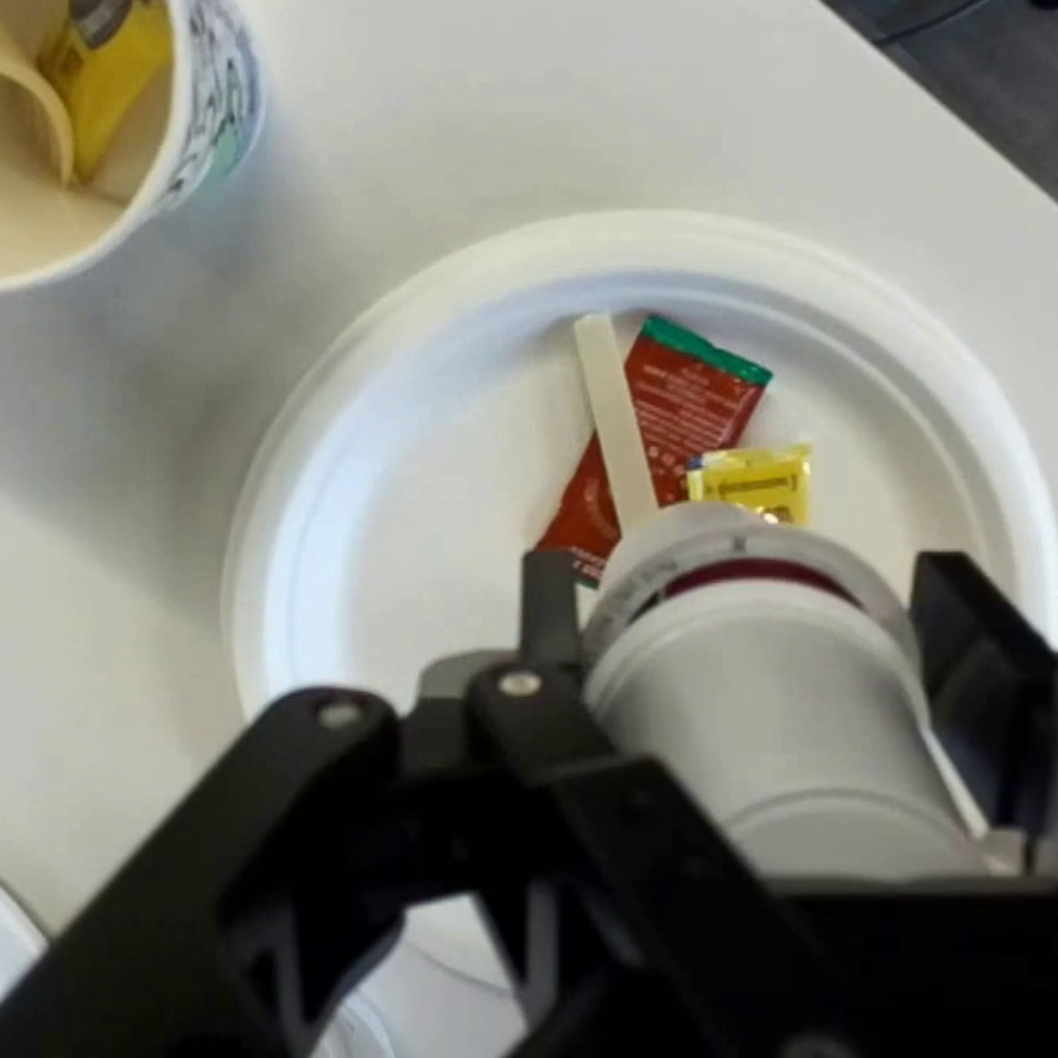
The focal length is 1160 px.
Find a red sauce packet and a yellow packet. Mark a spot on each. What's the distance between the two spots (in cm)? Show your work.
Red sauce packet: at (699, 387), depth: about 30.5 cm
Yellow packet: at (754, 477), depth: about 30.9 cm
Gap across the image: about 2.8 cm
Depth gap = 30.9 - 30.5 = 0.4 cm
Total distance = sqrt(gap across the image^2 + depth gap^2) = sqrt(2.8^2 + 0.4^2) = 2.8 cm
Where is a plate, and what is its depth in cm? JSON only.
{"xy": [431, 430], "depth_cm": 31.4}
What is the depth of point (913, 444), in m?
0.31
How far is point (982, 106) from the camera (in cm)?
111.1
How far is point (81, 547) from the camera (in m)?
0.33
